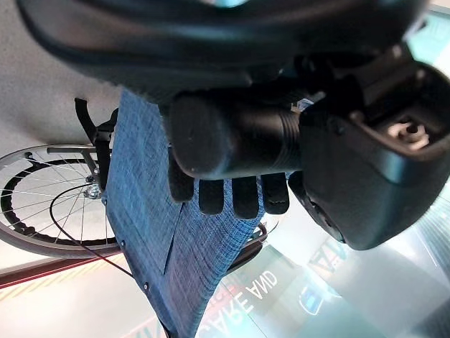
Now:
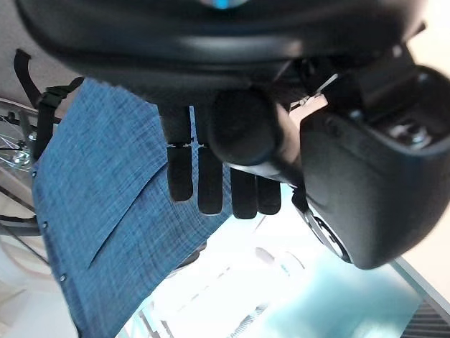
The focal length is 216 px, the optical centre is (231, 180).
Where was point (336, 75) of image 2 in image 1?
on the gripper
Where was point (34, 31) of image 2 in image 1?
on the gripper
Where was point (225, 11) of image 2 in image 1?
on the gripper
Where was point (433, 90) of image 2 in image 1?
on the gripper
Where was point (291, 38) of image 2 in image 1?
on the gripper
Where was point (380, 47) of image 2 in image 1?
on the gripper
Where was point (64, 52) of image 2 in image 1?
on the gripper
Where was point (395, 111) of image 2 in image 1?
on the gripper
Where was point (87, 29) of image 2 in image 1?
on the gripper
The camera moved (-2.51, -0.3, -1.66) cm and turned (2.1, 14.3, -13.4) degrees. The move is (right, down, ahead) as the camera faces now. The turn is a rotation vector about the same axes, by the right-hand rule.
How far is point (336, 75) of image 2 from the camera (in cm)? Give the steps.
Match in image 1: it moves with the camera, so can't triangulate
Depth ≈ 4.3 cm
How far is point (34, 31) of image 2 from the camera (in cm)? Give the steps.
Match in image 1: it moves with the camera, so can't triangulate
Depth ≈ 4.6 cm
